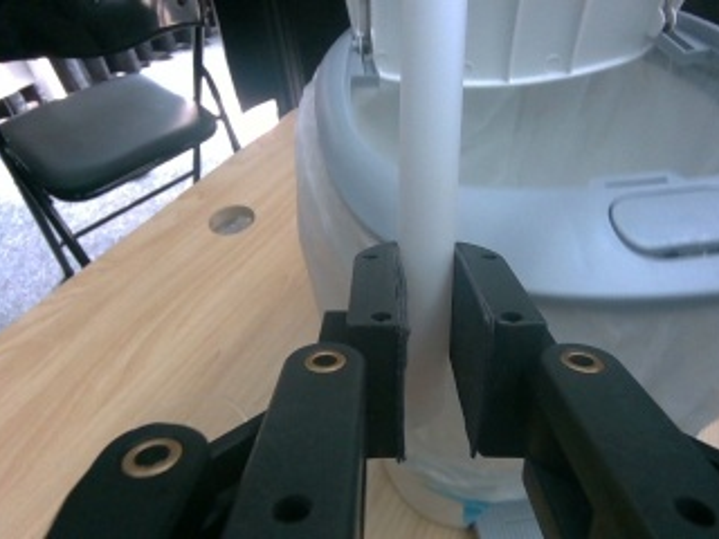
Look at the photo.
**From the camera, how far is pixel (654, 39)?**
0.231 metres.

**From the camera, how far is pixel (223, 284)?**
0.465 metres.

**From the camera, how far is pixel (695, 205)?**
0.129 metres.

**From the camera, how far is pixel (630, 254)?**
0.123 metres.

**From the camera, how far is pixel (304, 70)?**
1.532 metres.

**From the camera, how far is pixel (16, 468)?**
0.354 metres.

